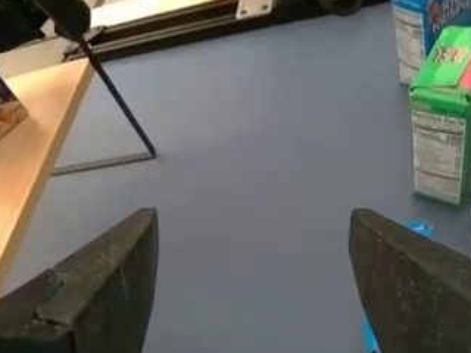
If the robot grabbed at the view's centre and missed the green box seen at (454, 87), on which side of the green box seen at (454, 87) did that attempt land, left or right?
Left.
Suppose you stand behind the camera facing the same way. Which shoulder, right or left, is the green box seen at (454, 87) closer to?
Right.
